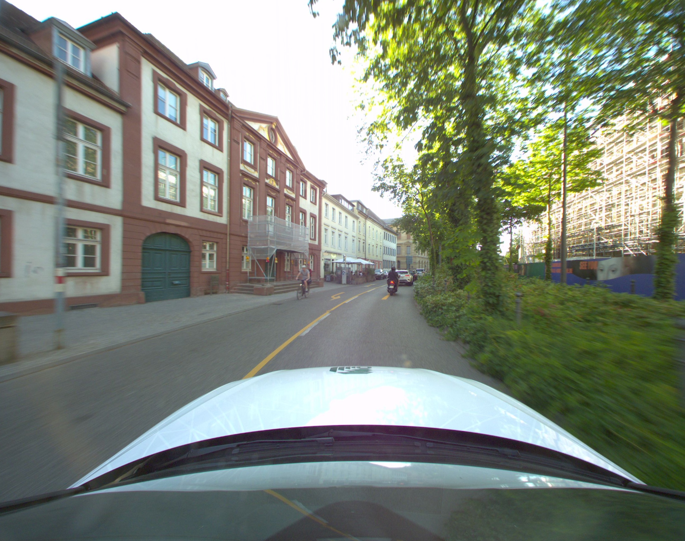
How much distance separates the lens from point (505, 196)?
479 cm

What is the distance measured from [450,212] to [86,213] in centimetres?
1373

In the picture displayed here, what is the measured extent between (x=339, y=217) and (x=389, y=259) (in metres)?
33.0

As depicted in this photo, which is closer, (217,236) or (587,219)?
(217,236)

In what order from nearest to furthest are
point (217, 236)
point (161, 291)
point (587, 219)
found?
point (161, 291) < point (217, 236) < point (587, 219)

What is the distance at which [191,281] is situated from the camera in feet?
44.5

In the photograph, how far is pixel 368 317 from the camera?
8186 mm

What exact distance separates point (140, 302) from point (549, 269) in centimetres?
2141

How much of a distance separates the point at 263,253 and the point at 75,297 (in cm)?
1043

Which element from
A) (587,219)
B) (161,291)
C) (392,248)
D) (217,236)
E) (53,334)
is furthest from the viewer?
(392,248)

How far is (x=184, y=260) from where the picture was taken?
13.2 meters

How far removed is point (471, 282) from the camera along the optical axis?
5690 millimetres

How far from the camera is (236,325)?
729cm

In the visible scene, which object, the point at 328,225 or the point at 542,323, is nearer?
the point at 542,323

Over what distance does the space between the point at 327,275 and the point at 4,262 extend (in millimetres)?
24002

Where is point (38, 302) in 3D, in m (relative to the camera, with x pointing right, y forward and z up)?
(-9.70, 8.05, -1.04)

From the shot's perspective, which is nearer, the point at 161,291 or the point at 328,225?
the point at 161,291

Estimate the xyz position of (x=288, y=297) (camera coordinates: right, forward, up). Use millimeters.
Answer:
(-3413, 14931, -1609)

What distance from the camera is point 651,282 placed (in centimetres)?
675

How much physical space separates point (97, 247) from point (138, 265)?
147 cm

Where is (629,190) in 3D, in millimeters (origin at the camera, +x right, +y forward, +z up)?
(27412, 24897, 7496)

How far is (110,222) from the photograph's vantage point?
32.5 ft

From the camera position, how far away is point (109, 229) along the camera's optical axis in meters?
9.88
